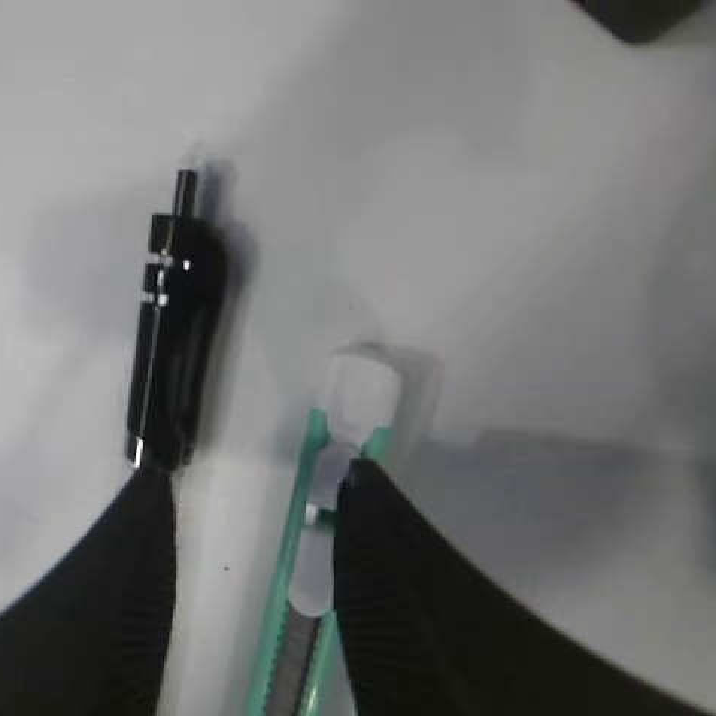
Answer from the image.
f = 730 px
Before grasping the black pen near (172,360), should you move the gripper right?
No
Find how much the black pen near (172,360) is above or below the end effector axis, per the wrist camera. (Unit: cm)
Up by 1.1 centimetres
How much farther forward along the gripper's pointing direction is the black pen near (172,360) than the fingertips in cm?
Roughly 2.4 centimetres
